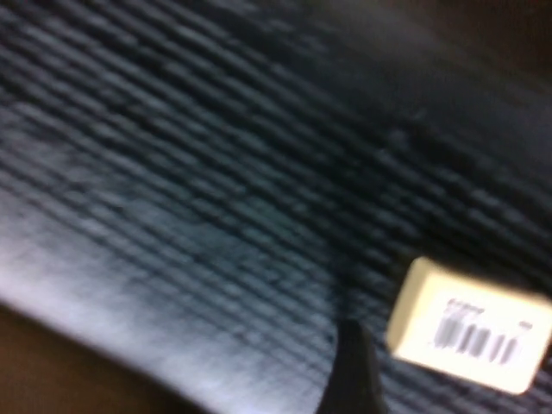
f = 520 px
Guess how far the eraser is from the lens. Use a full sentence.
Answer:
From the lens, the eraser is about 0.127 m away.
